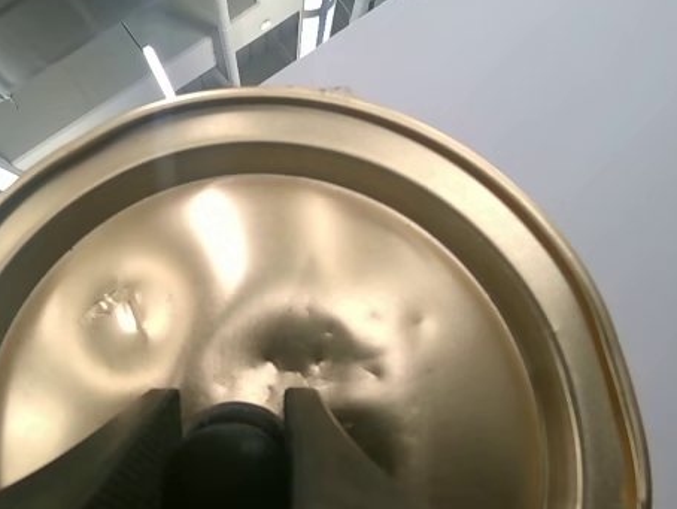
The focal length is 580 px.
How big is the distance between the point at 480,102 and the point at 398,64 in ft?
0.222

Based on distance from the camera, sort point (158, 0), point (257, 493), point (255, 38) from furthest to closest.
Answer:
point (255, 38)
point (158, 0)
point (257, 493)

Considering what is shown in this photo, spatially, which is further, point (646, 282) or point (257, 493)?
point (646, 282)

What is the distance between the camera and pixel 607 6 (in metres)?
0.467

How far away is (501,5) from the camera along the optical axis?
0.455 m

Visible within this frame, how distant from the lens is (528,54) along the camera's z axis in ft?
1.495

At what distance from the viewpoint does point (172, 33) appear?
2.663 ft

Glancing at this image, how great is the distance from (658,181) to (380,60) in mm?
234

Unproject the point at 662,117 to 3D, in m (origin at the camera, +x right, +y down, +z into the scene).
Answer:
(0.250, -0.106, 0.467)

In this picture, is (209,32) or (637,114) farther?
(209,32)

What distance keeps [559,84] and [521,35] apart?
4.8 centimetres

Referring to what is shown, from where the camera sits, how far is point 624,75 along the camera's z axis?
0.464 metres

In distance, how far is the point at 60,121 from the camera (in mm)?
833

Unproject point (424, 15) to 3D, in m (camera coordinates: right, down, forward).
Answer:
(0.064, -0.180, 0.446)

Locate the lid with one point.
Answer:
[257,272]

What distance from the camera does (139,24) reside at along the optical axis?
2.491 ft

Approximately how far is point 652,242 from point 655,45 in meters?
0.153

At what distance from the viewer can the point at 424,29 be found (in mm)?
446
